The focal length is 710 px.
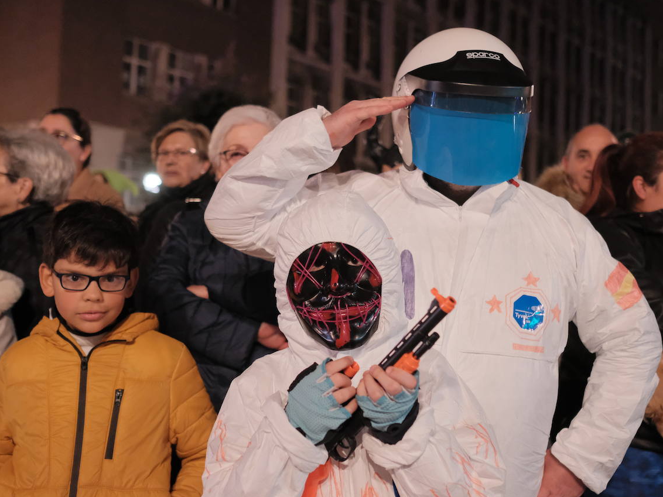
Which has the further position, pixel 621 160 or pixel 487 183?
pixel 621 160

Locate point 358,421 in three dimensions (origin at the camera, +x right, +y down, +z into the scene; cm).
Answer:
(5, 34, 141)

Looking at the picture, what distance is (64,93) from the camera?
17.0ft

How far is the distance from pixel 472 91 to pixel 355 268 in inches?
19.9

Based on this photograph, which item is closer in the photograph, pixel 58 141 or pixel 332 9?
pixel 58 141

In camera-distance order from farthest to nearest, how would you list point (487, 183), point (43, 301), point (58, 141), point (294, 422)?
point (58, 141) > point (43, 301) > point (487, 183) > point (294, 422)

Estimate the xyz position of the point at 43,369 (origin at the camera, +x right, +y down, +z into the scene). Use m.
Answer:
(-0.82, 0.35, 2.06)

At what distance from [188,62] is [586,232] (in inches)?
217

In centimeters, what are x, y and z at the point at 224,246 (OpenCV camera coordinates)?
(-37, -1, 247)

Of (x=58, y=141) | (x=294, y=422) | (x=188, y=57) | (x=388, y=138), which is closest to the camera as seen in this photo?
(x=294, y=422)

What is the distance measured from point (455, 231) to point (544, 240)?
0.22 m

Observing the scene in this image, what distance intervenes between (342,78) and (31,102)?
6868mm

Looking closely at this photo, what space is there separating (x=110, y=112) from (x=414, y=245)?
4716 millimetres

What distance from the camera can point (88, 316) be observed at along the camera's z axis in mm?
2093

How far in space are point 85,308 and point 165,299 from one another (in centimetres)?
35

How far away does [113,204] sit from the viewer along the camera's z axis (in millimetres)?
2639

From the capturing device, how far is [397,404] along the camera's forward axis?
50.6 inches

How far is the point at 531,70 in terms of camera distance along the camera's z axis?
13997 mm

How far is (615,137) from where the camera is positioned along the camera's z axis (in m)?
3.95

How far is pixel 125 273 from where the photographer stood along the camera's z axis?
2173mm

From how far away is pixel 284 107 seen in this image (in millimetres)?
8554

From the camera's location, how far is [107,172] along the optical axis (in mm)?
5577
